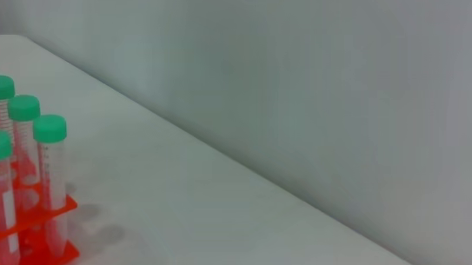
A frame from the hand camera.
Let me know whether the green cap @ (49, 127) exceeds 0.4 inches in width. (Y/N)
Y
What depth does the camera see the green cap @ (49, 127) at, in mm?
350 millimeters
